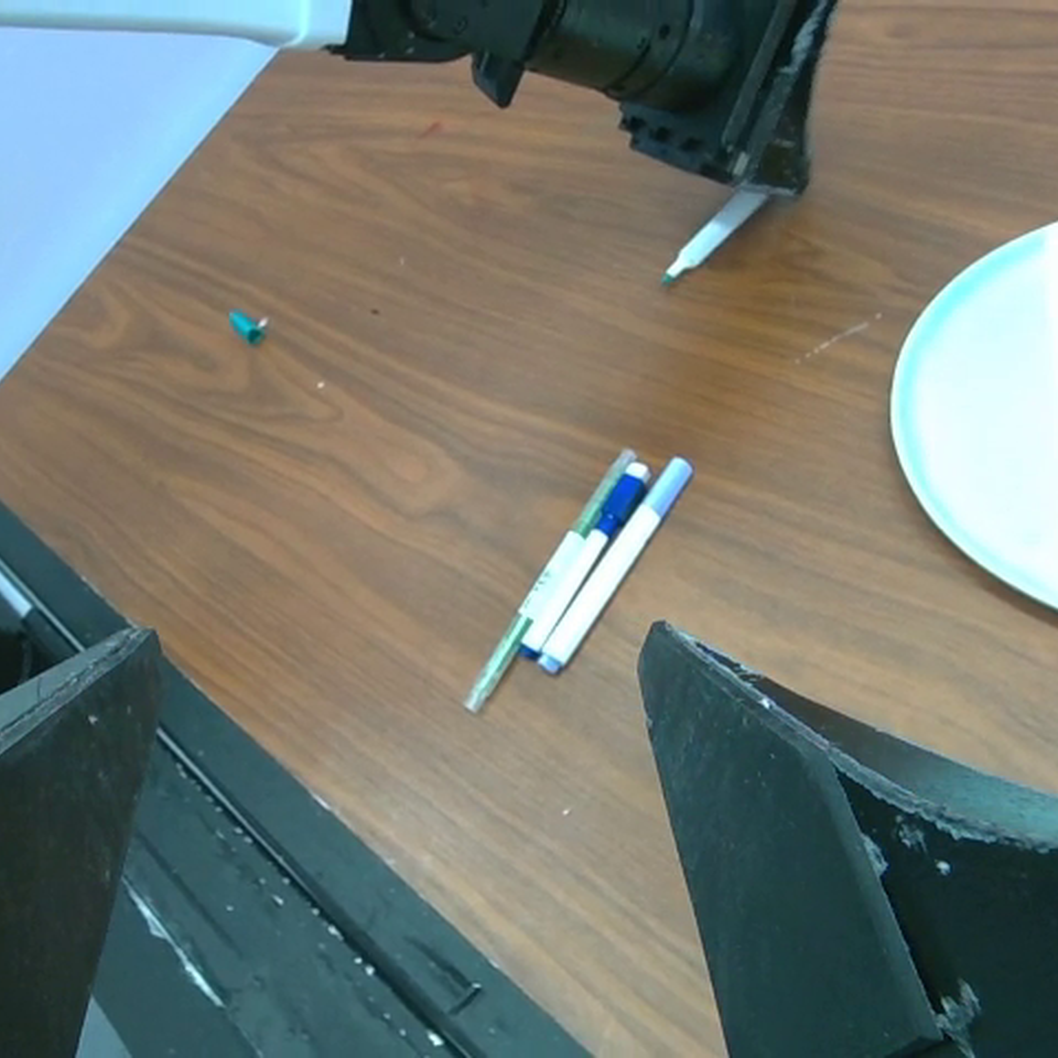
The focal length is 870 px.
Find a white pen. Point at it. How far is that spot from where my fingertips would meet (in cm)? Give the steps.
Where the fingertips would meet: at (397, 647), depth ≈ 14.9 cm
White pen: at (611, 571), depth ≈ 41.6 cm
Forward = object depth − fingertip depth = 41.6 − 14.9 = 26.7 cm
Right of the fingertips ≈ 10.0 cm
Down from the fingertips ≈ -0.4 cm
Straight-line distance = √(forward² + right² + down²) = √(26.7² + 10.0² + (-0.4)²) = 28.5 cm
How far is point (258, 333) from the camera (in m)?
0.61
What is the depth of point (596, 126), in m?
0.56
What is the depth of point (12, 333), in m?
0.75
